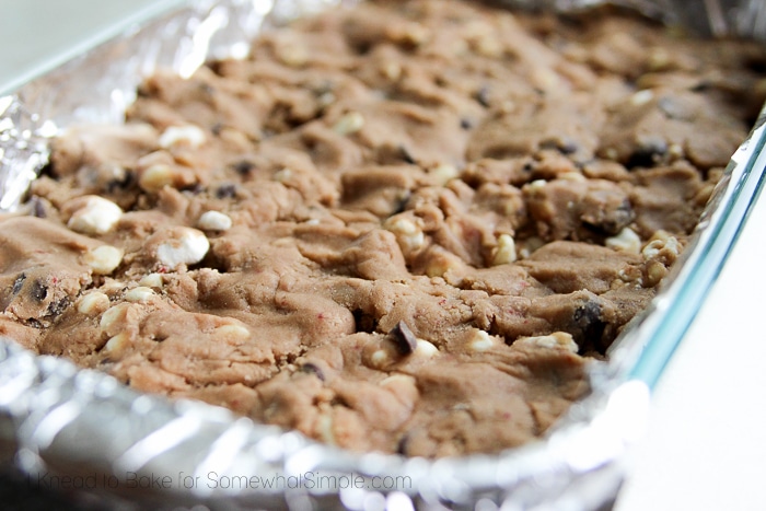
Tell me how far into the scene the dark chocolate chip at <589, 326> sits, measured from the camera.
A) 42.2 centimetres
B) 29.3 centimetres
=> B
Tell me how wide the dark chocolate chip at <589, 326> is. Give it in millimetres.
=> 8 millimetres
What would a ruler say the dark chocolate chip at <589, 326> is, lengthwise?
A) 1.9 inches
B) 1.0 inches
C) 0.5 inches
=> C
